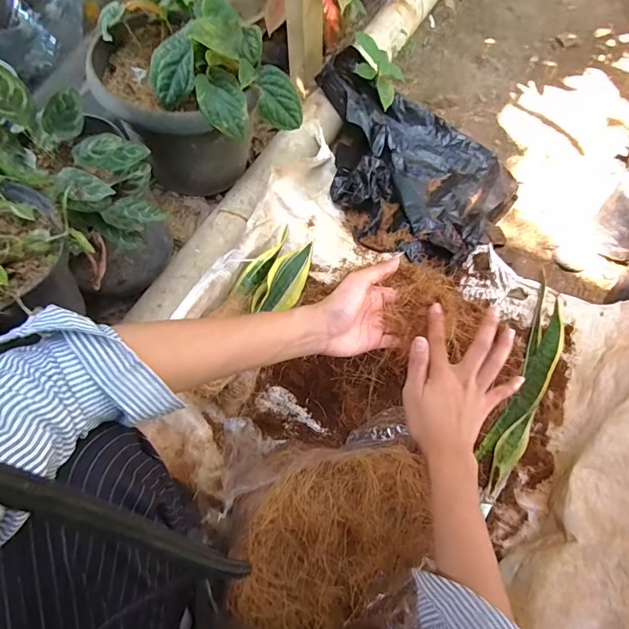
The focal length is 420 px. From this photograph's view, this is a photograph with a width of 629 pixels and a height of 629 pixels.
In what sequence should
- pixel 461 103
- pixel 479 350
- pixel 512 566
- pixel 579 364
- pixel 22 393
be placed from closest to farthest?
pixel 22 393
pixel 479 350
pixel 512 566
pixel 579 364
pixel 461 103

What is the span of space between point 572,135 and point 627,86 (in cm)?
27.2

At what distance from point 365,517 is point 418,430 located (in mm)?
171

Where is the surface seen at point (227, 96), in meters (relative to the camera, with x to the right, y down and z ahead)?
(-0.114, -0.289, 0.597)

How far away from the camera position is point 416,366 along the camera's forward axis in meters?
0.388

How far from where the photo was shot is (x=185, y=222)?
729 mm

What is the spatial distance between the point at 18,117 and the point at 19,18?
48.4 centimetres

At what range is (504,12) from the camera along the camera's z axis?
1180mm

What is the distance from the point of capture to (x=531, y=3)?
1.187m

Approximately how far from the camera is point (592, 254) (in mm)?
821

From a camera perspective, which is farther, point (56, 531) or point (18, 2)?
point (18, 2)

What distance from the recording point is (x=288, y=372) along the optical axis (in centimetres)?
66.1

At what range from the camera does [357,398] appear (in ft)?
2.028

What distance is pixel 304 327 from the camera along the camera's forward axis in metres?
0.369

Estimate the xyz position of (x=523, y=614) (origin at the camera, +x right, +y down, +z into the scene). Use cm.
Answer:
(24.4, 34.9, 45.1)

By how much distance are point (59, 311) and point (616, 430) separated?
24.16 inches

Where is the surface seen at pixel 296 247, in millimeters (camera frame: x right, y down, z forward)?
(-30, -117, 772)

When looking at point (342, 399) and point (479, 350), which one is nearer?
point (479, 350)

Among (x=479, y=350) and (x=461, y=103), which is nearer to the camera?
(x=479, y=350)

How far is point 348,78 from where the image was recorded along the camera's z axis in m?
0.854

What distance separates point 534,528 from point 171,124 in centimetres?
76.0

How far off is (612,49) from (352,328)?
1.256 meters

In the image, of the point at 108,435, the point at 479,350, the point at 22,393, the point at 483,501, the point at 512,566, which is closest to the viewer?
the point at 22,393
